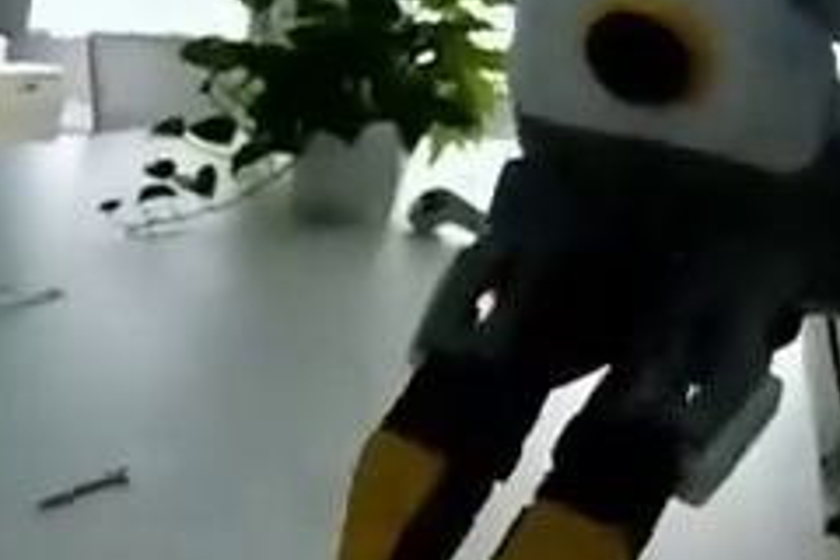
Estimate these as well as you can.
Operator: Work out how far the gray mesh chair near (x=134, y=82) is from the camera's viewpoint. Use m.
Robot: ~1.598 meters
